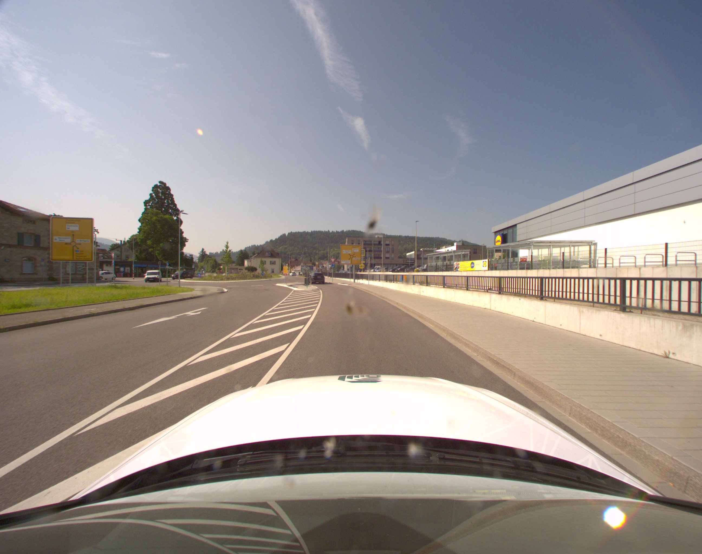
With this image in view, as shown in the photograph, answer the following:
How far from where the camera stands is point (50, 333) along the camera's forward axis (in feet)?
24.5

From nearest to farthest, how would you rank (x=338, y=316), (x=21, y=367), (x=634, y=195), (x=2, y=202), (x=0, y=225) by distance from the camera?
(x=21, y=367)
(x=338, y=316)
(x=634, y=195)
(x=0, y=225)
(x=2, y=202)

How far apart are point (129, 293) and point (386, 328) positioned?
18.4m

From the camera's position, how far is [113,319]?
979cm

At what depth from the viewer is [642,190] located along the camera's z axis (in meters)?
17.9

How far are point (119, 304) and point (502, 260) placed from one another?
30.4 meters

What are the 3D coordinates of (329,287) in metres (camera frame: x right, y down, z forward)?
(-2.97, 1.32, 29.17)

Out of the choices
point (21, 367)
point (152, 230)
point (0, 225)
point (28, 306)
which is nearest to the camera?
point (21, 367)

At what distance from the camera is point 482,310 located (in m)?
10.0

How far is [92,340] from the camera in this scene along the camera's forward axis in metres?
6.48

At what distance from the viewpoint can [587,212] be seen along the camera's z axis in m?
22.4

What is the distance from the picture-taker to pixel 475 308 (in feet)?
34.5

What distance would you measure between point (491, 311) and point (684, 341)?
18.9ft

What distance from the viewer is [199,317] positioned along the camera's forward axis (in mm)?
9745

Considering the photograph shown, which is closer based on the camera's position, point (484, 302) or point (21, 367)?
point (21, 367)

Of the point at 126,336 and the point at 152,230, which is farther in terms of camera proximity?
the point at 152,230

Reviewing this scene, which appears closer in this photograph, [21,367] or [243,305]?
[21,367]

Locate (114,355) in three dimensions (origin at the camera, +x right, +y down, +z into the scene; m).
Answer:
(-4.77, 1.56, 5.19)

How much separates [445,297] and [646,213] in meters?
15.9

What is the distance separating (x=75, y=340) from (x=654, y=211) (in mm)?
29121

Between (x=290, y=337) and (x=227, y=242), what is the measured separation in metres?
49.1

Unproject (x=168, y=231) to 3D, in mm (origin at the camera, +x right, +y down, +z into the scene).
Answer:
(-49896, -11505, 69805)

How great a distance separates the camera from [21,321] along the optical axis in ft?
28.2
